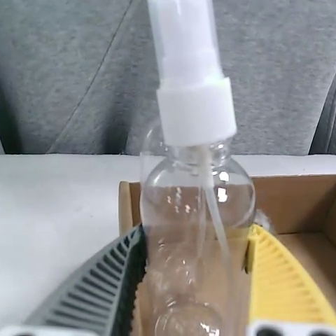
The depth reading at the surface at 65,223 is 26 cm.
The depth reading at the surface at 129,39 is 33 cm.
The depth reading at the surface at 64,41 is 33 cm.
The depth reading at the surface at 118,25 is 32 cm.
